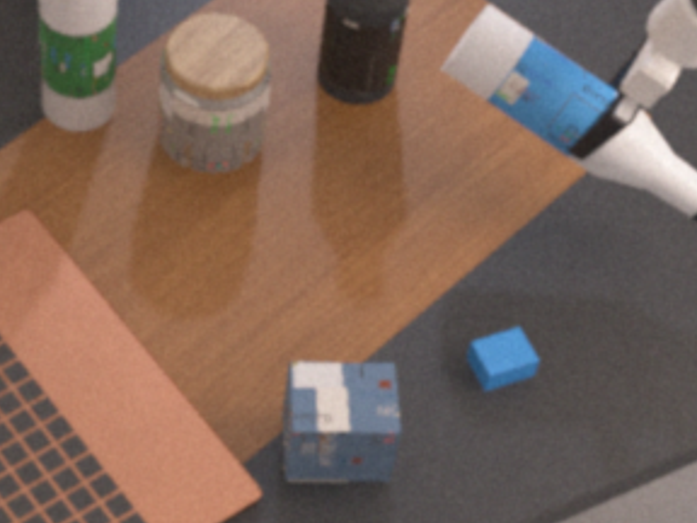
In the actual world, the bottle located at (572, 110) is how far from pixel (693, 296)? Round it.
About 0.2 m.
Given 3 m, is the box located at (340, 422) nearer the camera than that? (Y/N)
Y.
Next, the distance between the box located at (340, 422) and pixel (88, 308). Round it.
About 0.2 m.
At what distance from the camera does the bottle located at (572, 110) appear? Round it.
About 1.5 m.
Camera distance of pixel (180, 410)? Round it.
About 1.5 m.
